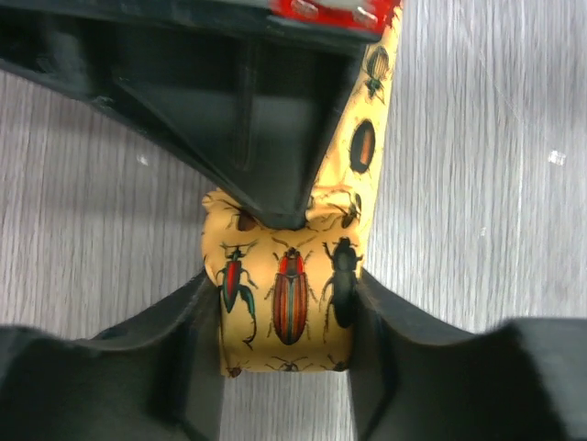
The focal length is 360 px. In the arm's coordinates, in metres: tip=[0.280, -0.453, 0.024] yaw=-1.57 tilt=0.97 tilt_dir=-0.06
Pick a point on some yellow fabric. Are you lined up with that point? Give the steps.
Yellow fabric: at (258, 344)
Spot straight below the gripper: (286, 266)
Gap right in the picture ≈ -0.012 m
Gap up in the picture ≈ -0.022 m
Picture right, in the arm's axes = (cos(yaw), sin(yaw)) = (cos(-1.57), sin(-1.57)) = (0.001, -1.000)
Picture up, in the arm's axes = (-sin(yaw), cos(yaw)) = (1.000, 0.001)
Move = gap right × picture right + gap up × picture up = -0.012 × (0.001, -1.000) + (-0.022) × (1.000, 0.001) = (-0.022, 0.012) m
Target = tip + move = (0.280, -0.453) + (-0.022, 0.012) = (0.258, -0.441) m
Distance to move = √((-0.022)² + 0.012²) = 0.025 m
Lined up (within 0.02 m)? 0.025 ≥ 0.02, so no
